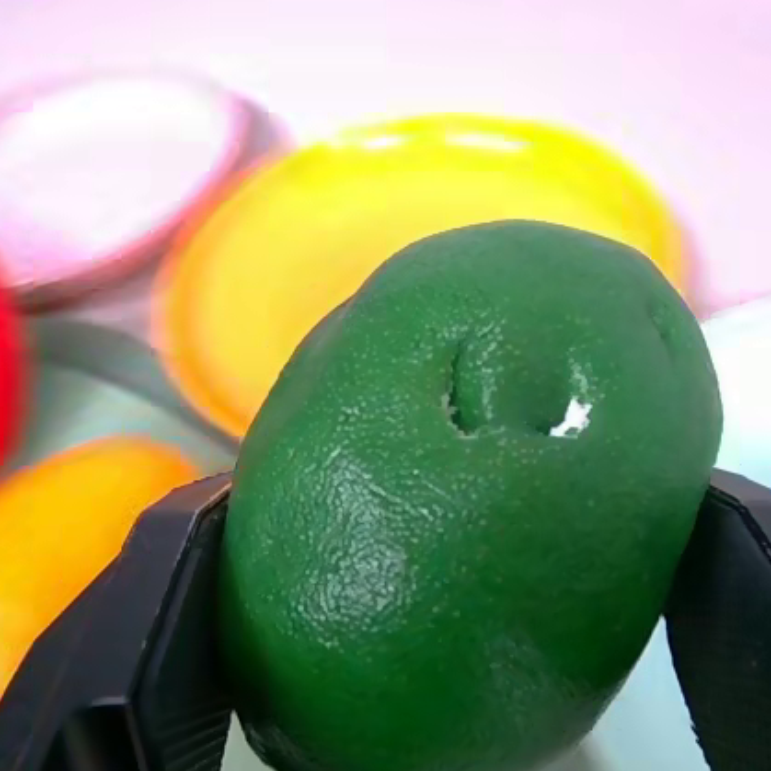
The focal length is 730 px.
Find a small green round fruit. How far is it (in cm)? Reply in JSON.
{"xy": [473, 468], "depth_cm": 6.9}
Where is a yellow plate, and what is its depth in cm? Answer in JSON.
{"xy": [486, 173], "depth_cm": 31.8}
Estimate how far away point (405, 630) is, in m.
0.066
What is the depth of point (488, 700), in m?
0.069
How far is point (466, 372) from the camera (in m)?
0.073
